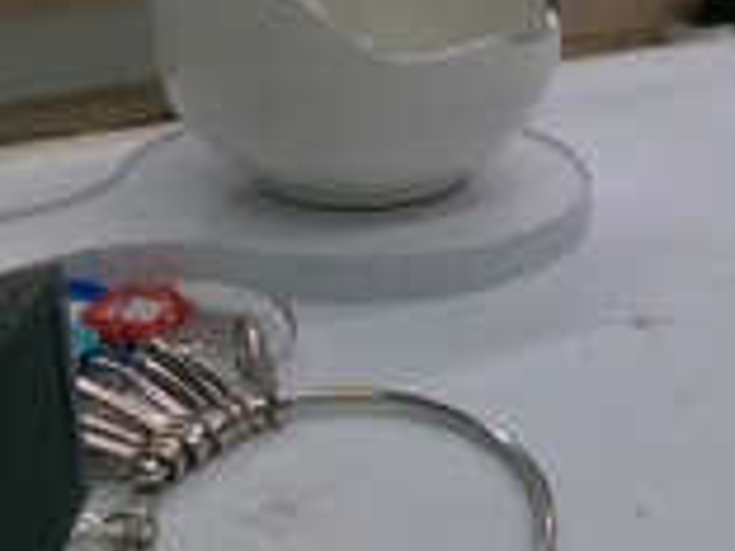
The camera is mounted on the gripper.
Pixel (605, 77) and pixel (256, 421): which one is nearer to the camera? Answer: Pixel (256, 421).
How far does the camera sit from pixel (501, 412)? No need to be exact. Spell it out. Answer: Two hundred forty-seven millimetres.
please estimate depth for pixel (332, 322)
No need to be exact. Spell it out. Answer: Two hundred ninety-two millimetres.
closest to cam between pixel (614, 143) and pixel (341, 233)? Answer: Pixel (341, 233).
